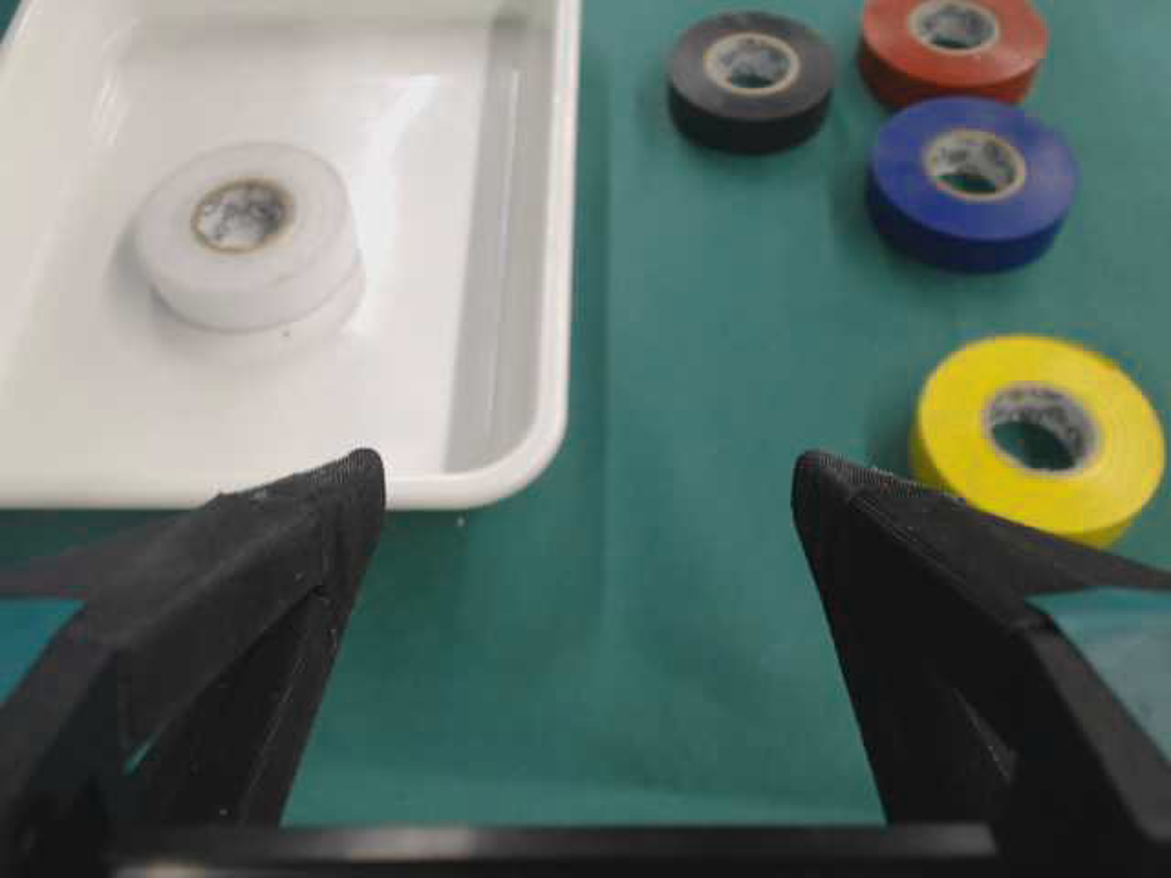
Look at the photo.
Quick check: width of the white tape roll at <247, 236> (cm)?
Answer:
7.4 cm.
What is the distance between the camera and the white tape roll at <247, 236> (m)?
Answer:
0.432 m.
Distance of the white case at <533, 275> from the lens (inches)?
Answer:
15.3 in.
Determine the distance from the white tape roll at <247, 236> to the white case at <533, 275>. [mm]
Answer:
117 mm.
